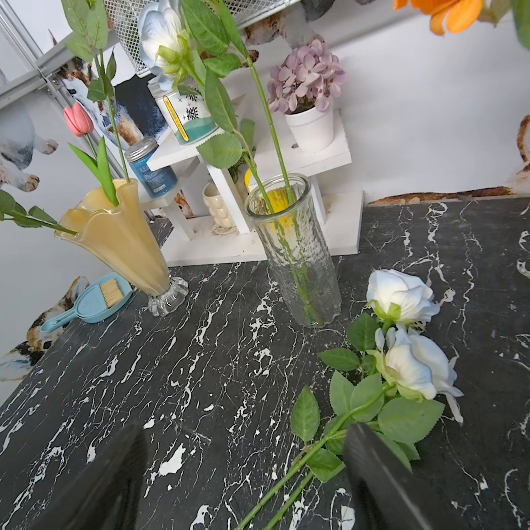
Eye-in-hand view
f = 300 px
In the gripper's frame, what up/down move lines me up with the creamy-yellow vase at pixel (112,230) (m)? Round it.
down 0.07 meters
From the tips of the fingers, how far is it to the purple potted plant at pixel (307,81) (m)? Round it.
0.38 meters
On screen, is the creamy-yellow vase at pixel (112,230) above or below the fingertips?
above
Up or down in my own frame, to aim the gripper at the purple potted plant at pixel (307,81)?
up
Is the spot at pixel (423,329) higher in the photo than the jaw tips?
yes
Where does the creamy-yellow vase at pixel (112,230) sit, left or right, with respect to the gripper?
left
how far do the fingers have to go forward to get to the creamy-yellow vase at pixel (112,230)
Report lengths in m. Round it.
0.37 meters
